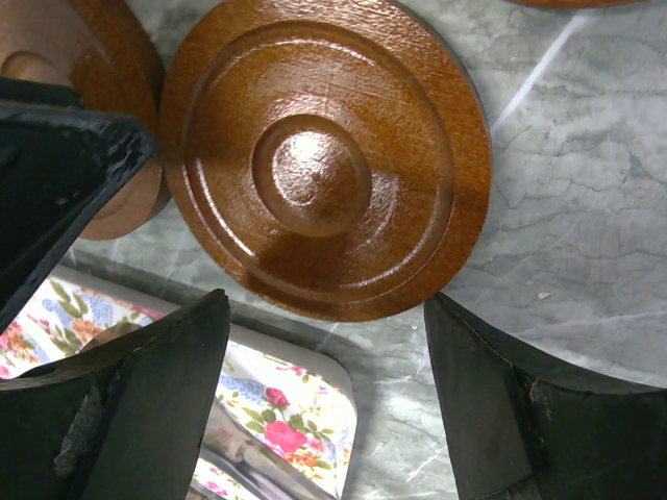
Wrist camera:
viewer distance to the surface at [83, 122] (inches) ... 4.1
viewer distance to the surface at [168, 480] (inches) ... 3.9
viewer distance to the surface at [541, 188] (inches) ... 4.7
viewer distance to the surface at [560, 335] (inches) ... 5.5
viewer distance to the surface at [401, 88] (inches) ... 4.3
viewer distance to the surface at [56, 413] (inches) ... 2.4
